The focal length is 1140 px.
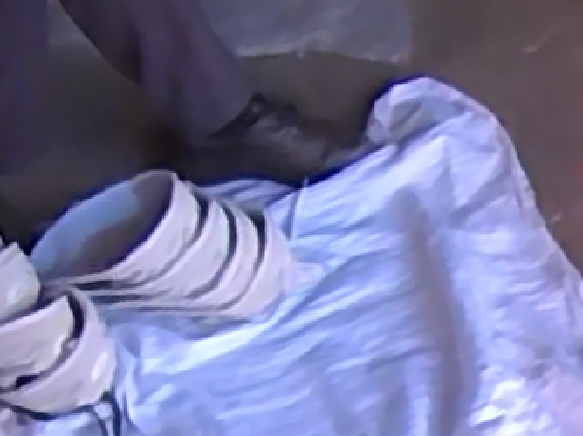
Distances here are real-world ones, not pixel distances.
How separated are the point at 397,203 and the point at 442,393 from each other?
0.254 m

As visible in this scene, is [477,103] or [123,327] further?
[477,103]

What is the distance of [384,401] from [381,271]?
18.0 cm

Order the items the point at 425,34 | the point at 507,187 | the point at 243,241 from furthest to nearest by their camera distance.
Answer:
the point at 425,34
the point at 507,187
the point at 243,241

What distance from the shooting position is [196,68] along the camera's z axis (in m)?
1.355

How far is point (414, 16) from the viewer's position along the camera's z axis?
5.066 ft

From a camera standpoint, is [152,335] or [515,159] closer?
[152,335]

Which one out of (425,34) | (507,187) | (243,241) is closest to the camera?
(243,241)

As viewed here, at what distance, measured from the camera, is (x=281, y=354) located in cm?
120.6

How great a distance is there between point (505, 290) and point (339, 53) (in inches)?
16.94

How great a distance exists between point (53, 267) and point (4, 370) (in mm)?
164

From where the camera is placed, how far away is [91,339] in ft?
3.683

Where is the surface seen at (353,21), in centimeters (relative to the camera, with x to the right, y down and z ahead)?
(8.5, -26.8, 153.7)

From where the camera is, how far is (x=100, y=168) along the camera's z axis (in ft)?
4.389

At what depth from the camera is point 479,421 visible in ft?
3.684

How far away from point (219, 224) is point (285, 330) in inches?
6.01

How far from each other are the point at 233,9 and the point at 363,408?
0.655 metres

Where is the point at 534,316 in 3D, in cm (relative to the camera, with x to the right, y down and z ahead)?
(26.6, 10.7, 124.8)

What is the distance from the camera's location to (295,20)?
1.532 metres

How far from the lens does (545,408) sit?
45.81 inches

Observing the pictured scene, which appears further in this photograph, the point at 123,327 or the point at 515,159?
the point at 515,159

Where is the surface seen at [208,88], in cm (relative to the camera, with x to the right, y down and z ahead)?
(-10.2, -16.0, 139.2)

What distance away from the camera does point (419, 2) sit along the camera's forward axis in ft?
5.077
